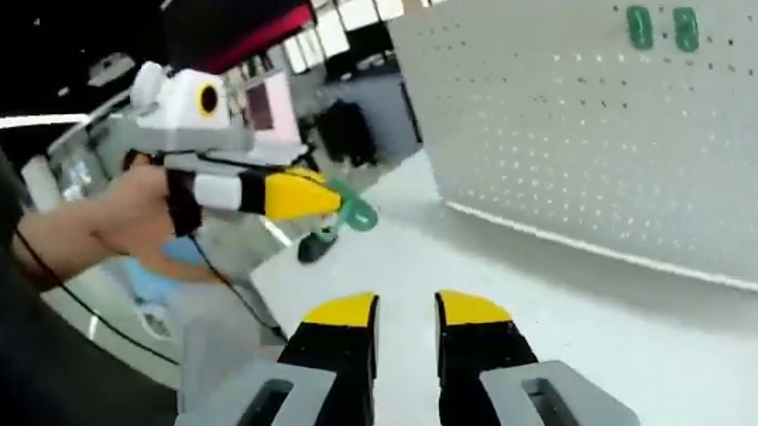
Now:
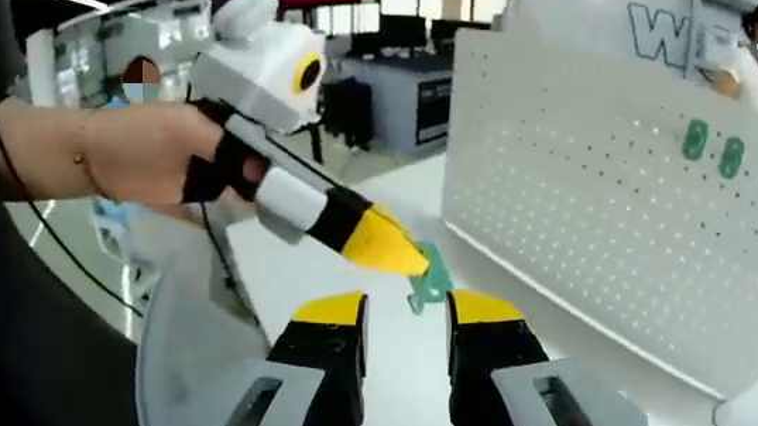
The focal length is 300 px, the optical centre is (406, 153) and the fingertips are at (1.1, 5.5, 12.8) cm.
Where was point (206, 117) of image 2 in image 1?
[154, 166]
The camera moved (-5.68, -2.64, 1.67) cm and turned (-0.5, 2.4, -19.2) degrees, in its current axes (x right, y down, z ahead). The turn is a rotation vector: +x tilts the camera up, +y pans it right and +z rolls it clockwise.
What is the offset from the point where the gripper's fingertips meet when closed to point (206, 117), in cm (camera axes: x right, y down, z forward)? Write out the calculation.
In image 1: (154, 166)
Lens distortion: too large to triangulate
Depth ≈ 13.8 cm
Right of the camera ≈ -11.0 cm
Down from the camera ≈ -2.0 cm
From the fingertips = (right, down, depth) − fingertips = (-11.0, -2.0, 13.8) − (1.1, 5.5, 12.8) = (-12.1, -7.5, 1.0) cm
Would the fingertips close on that exact spot? no
